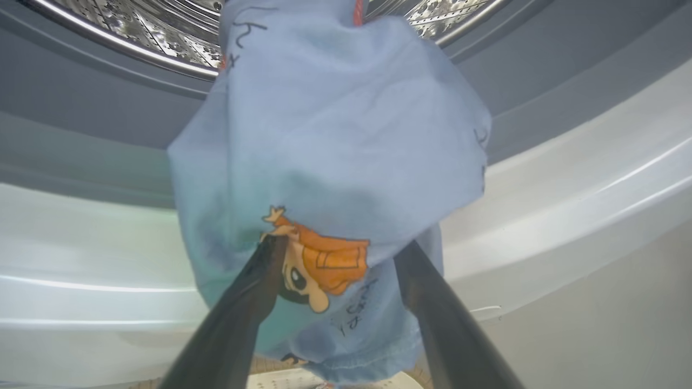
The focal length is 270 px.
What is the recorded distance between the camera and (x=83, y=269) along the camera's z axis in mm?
109

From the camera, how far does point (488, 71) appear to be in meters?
0.120

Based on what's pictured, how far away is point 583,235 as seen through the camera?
5.96 inches

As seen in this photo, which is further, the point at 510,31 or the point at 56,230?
the point at 510,31

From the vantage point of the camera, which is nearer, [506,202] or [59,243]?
[59,243]

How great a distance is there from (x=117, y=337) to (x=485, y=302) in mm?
302

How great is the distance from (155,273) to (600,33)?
213 mm

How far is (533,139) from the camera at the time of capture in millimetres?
100

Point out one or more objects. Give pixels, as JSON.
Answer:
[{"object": "steel drum", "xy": [134, 27]}, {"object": "grey gasket", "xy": [80, 97]}]

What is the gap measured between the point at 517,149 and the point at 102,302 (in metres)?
0.199

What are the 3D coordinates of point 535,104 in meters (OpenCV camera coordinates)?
(0.071, -0.031, 0.097)

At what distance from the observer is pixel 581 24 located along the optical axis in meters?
0.099

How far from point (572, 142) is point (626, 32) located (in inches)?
1.75

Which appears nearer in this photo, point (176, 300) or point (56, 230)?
point (56, 230)

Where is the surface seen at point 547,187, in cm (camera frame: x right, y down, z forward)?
(10.6, 0.0, 13.6)

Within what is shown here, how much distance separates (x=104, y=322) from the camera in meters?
0.123

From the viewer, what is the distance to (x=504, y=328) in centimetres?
39.2

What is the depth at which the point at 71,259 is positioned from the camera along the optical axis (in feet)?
0.337
